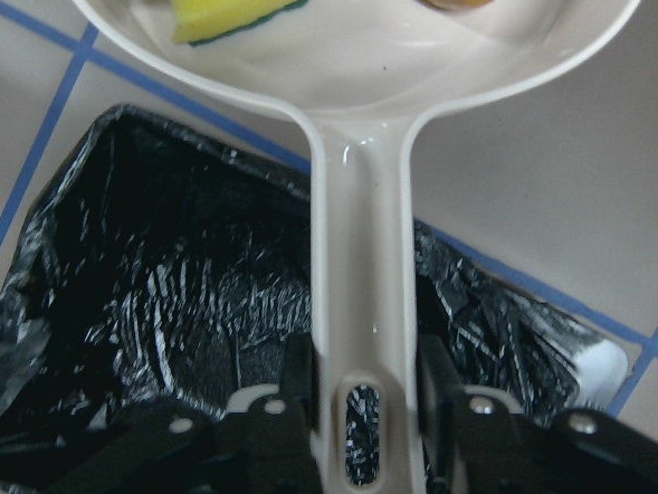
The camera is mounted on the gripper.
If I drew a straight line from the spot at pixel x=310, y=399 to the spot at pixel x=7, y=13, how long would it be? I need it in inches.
16.3 inches
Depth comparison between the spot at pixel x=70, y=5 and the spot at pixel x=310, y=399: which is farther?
the spot at pixel x=70, y=5
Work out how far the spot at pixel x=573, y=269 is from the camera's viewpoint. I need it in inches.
15.0 inches
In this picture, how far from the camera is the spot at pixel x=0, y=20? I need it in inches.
15.1 inches
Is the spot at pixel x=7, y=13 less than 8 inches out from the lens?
no
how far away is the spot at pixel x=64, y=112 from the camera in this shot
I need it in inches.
15.2 inches
